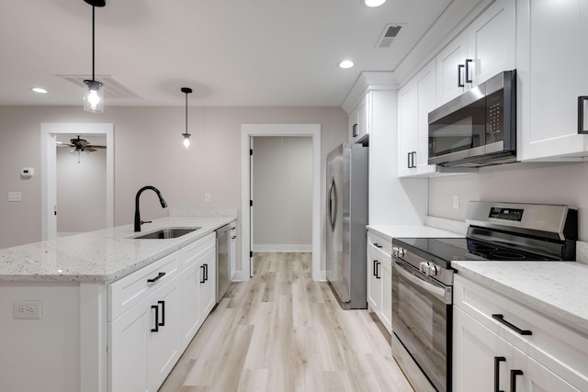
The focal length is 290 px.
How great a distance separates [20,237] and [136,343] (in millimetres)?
4004

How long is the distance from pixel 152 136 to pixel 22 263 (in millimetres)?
3010

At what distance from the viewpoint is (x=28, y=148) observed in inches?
156

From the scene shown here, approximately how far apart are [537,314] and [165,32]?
8.81 ft

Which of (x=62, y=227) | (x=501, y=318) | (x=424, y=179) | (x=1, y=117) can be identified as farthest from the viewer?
(x=62, y=227)

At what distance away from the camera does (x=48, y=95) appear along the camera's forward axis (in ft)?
11.6

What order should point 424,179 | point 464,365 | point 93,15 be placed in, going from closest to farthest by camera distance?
point 464,365 → point 93,15 → point 424,179

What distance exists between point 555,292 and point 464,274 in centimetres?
37

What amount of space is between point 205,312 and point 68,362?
1.45 meters

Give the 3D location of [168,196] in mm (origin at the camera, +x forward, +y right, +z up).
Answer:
(4027, -1765, 0)

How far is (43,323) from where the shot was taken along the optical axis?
117 cm

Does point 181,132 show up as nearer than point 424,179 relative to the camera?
No

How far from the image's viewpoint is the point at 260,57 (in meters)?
2.56

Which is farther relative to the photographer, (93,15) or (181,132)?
(181,132)

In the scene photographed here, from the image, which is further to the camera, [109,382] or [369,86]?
[369,86]

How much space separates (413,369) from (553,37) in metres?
1.81

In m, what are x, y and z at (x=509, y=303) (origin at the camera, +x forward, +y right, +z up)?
(1.02, 0.77, -0.38)

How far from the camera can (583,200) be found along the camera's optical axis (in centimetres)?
135

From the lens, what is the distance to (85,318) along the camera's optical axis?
1.14 metres

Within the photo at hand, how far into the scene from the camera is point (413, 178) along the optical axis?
2910 millimetres

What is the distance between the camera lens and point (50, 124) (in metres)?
3.96

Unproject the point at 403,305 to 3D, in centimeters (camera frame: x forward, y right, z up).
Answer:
(186, 72, -71)

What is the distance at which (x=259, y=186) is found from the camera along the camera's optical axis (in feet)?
19.2
